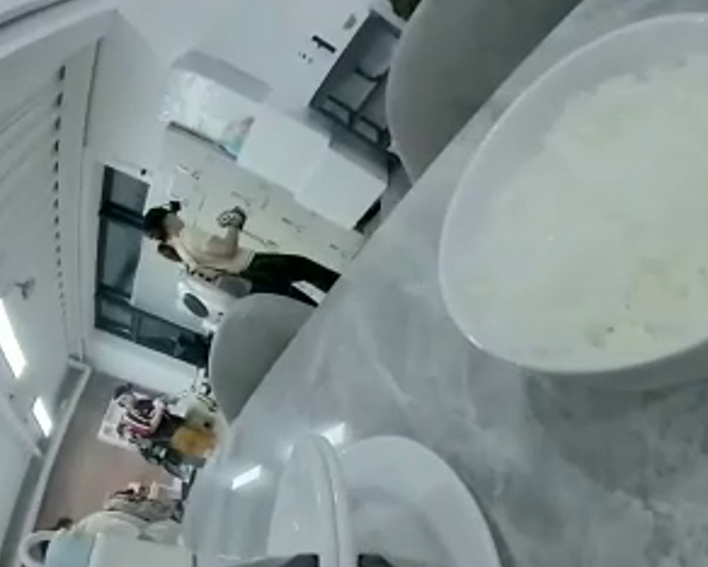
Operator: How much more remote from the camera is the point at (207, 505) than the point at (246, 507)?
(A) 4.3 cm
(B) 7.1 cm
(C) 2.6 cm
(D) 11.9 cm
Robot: (D)
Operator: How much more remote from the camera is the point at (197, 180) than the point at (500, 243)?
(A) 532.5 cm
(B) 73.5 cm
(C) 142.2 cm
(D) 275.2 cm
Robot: (D)
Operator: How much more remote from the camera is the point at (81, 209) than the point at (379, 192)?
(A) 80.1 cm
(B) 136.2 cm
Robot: (A)
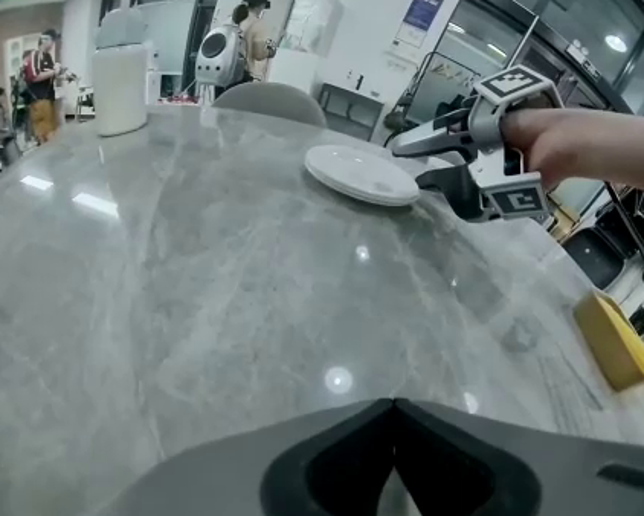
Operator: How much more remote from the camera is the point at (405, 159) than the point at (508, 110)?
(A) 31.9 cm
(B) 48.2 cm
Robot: (A)
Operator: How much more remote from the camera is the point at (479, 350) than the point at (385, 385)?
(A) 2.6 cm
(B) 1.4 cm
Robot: (A)
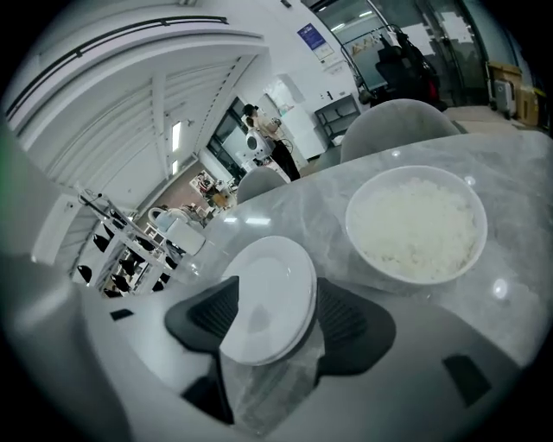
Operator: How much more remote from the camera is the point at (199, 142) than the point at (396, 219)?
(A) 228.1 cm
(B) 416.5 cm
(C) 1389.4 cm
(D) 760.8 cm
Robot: (B)
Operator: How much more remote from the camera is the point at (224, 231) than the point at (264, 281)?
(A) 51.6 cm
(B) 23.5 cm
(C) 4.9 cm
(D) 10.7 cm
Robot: (B)
